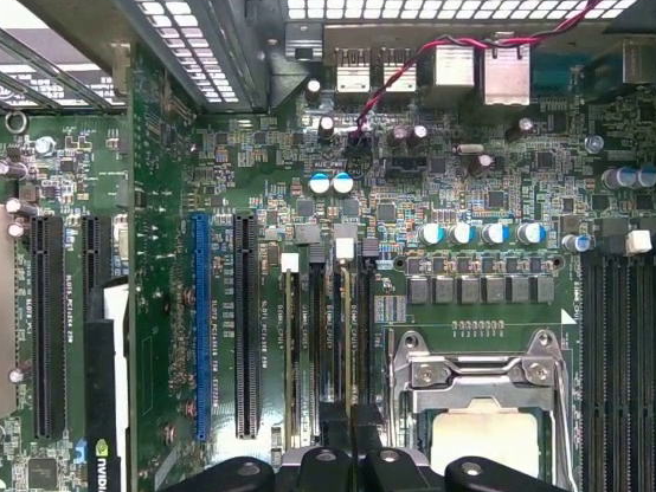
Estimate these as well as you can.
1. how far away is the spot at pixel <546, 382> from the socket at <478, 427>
Roughly 3.3 centimeters.
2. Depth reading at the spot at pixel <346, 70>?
I'd estimate 17.9 centimeters.
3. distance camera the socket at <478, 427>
19.0 centimeters.
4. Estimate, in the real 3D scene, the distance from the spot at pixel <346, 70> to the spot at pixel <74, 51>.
Best guess: 9.4 centimeters.
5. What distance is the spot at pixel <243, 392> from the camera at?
It's about 18.9 centimeters away.
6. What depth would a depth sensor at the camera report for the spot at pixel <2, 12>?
Maybe 11.0 centimeters.
